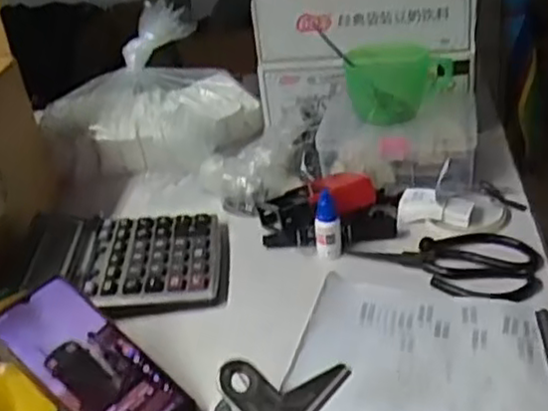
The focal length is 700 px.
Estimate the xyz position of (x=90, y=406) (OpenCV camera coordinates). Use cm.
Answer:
(-13.5, 14.7, 51.4)

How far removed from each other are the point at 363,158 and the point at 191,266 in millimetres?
245

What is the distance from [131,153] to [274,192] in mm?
195

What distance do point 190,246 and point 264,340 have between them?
0.435 feet

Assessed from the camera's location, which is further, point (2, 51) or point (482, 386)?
point (2, 51)

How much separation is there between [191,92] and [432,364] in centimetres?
52.5

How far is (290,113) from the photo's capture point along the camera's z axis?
0.928 metres

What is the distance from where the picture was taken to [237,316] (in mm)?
661

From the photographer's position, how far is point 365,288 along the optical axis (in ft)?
2.090

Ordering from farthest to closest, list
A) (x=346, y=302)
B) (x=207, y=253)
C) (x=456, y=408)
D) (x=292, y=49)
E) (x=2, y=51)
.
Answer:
(x=292, y=49) → (x=2, y=51) → (x=207, y=253) → (x=346, y=302) → (x=456, y=408)

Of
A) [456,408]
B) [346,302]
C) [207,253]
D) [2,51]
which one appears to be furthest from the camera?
[2,51]

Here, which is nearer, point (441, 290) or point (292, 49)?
point (441, 290)

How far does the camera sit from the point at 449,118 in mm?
893

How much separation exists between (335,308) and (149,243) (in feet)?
0.746

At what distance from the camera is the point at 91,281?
26.39 inches

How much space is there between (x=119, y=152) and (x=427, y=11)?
1.364 feet

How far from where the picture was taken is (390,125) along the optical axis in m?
0.806

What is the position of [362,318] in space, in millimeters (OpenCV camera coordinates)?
(77, 98, 603)

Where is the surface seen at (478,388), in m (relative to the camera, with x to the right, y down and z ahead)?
(0.155, 0.139, 0.523)

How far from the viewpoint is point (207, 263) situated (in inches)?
27.26

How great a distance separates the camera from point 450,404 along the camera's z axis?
20.43 inches

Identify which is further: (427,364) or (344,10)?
(344,10)

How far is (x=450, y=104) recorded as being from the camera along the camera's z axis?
879mm
